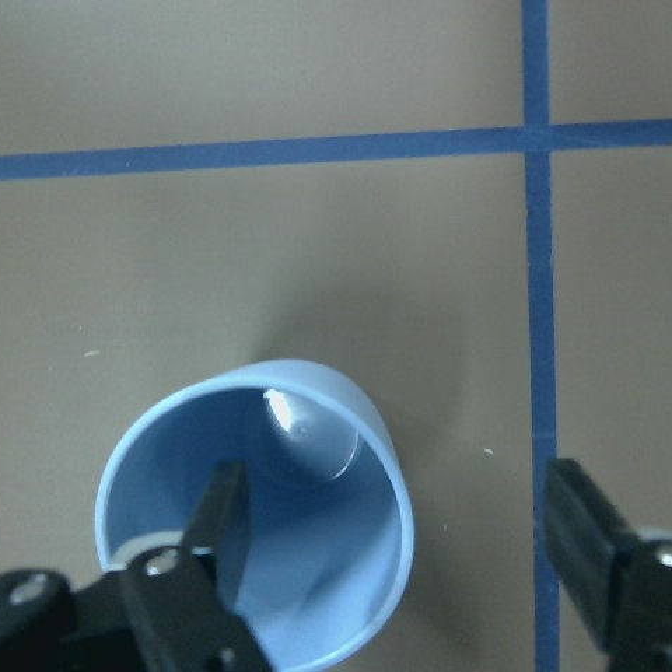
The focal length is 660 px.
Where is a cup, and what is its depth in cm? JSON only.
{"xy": [342, 559], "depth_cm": 20.4}
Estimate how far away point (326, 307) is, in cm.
25.2
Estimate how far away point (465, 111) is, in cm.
24.6
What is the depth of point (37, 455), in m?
0.26
